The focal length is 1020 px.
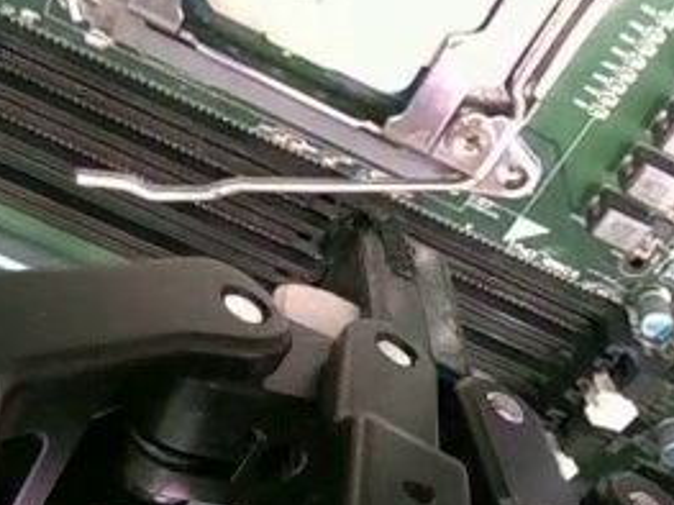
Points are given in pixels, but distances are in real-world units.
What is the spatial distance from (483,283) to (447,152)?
34 millimetres

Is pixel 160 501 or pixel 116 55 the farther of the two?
pixel 116 55

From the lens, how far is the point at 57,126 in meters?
0.20

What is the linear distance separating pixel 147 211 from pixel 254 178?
0.02m

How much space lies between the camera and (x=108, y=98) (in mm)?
194

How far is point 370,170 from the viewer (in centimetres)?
20.1

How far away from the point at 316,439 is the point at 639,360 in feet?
0.37

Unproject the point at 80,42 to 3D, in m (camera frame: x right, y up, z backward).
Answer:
(-0.047, 0.039, -0.191)

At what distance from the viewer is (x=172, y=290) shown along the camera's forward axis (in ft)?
0.37

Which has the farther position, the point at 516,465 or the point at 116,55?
the point at 116,55

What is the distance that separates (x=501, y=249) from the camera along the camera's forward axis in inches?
8.20

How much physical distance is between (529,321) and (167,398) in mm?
123

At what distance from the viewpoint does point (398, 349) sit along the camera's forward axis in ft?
0.42

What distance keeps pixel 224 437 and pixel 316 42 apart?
87 millimetres

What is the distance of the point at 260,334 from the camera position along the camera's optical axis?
0.370ft

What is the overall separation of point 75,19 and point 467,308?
0.10 meters

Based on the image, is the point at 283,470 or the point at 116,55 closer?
the point at 283,470

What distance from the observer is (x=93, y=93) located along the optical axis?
0.19 metres

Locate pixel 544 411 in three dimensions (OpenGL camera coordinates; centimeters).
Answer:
(4.5, -3.5, -22.0)

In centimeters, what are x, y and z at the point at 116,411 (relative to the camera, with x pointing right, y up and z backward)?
(-2.4, -1.7, -10.8)

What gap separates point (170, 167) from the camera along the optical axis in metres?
0.20
